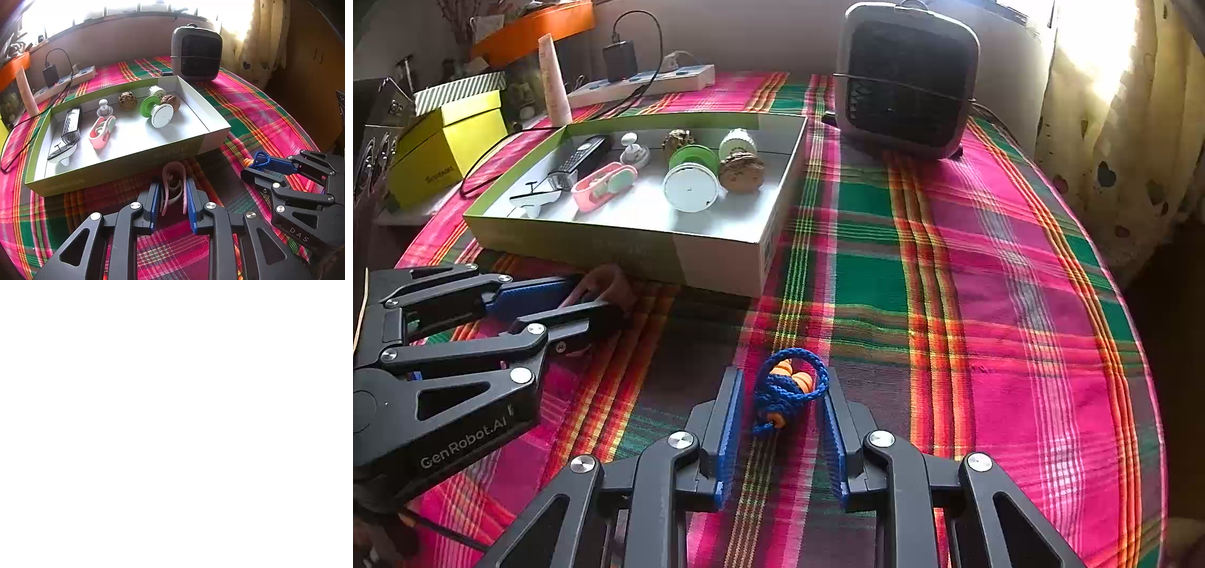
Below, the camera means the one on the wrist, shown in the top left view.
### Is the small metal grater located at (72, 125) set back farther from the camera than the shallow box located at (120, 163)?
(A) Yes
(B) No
(A)

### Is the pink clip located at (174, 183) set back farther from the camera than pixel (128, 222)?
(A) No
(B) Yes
(B)

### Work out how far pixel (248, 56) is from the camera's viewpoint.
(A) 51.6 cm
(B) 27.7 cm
(A)

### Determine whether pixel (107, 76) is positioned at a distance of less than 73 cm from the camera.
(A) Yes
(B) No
(A)

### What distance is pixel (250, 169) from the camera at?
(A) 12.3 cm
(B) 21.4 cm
(A)

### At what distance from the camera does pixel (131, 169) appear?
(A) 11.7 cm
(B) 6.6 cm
(A)

